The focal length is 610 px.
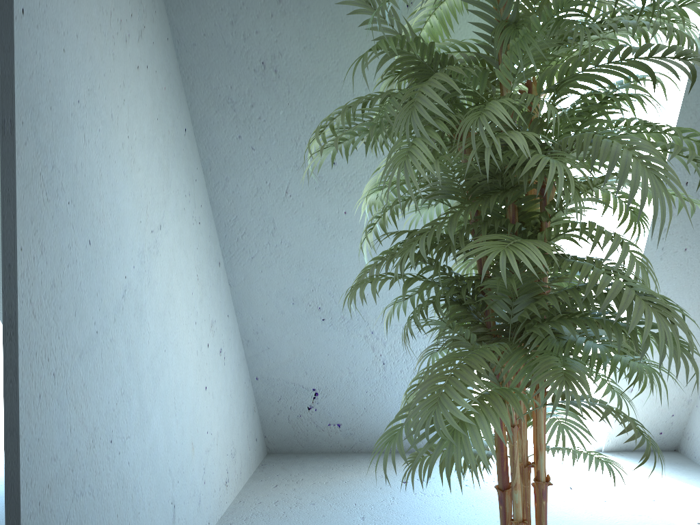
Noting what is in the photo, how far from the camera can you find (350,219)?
250 cm

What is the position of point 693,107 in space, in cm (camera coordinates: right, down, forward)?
(123, -55, 217)

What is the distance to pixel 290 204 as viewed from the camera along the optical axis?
2471 mm

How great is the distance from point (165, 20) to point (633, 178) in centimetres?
164

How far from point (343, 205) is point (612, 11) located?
124 centimetres

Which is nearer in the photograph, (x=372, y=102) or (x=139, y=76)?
(x=372, y=102)

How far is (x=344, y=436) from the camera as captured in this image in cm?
330

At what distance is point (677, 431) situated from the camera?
124 inches

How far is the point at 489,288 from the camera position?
4.97 feet

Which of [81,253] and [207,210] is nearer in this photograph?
[81,253]

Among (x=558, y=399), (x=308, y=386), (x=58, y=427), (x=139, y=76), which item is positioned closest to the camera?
(x=558, y=399)

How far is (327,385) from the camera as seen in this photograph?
3.07 m

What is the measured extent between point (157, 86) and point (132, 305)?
73 centimetres

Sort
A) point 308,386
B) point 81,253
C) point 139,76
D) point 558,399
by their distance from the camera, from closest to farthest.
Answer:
point 558,399
point 81,253
point 139,76
point 308,386

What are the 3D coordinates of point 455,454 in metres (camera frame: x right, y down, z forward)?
(0.19, 0.34, 1.06)

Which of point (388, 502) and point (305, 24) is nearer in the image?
point (305, 24)

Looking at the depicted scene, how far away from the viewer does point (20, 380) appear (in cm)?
120

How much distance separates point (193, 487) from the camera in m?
2.19

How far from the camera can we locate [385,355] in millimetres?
2932

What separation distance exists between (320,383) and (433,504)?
818 mm

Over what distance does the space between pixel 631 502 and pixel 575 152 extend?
181 cm

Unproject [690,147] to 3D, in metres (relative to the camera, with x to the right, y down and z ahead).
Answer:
(0.80, -0.27, 1.43)

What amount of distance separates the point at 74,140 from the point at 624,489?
102 inches
